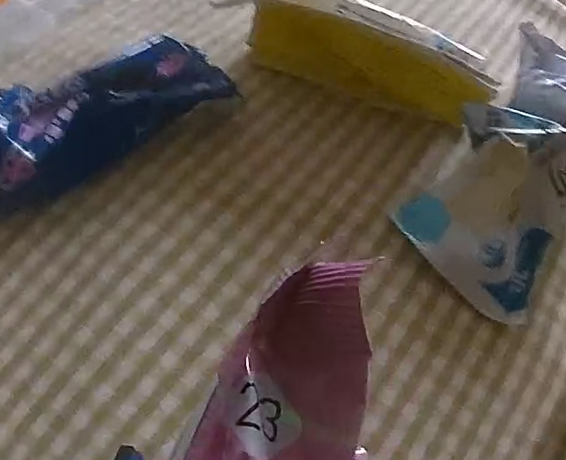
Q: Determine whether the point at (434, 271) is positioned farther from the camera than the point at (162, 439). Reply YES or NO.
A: YES.
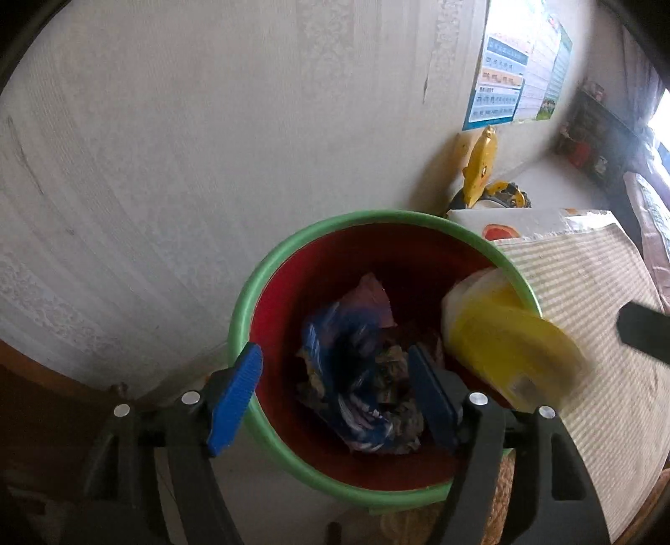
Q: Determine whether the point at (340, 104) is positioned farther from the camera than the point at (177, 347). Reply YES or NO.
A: NO.
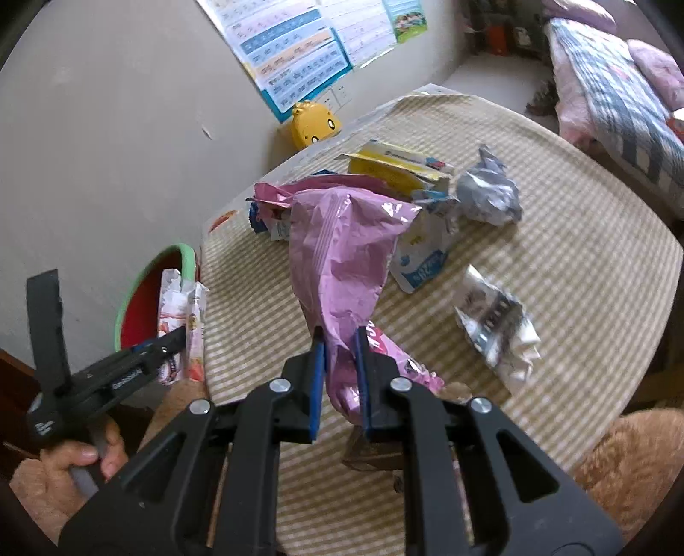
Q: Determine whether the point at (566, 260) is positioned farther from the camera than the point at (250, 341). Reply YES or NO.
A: NO.
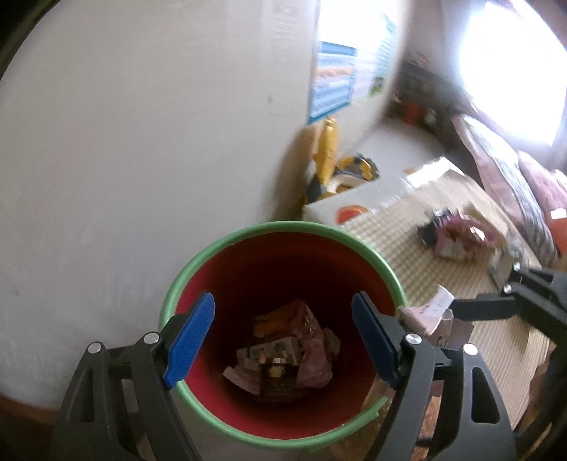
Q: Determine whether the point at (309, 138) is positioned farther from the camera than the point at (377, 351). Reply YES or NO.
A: YES.
